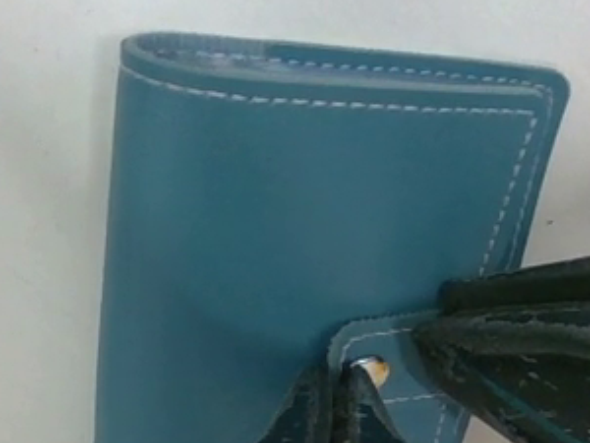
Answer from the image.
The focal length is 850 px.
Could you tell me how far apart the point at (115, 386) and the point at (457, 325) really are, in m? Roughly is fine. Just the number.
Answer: 0.06
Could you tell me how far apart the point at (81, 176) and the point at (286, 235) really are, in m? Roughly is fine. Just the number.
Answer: 0.03
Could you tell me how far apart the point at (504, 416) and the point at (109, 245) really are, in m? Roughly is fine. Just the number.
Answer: 0.07
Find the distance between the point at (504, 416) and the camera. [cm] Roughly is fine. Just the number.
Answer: 14
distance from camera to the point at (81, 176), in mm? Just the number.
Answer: 139
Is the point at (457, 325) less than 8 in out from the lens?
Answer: yes
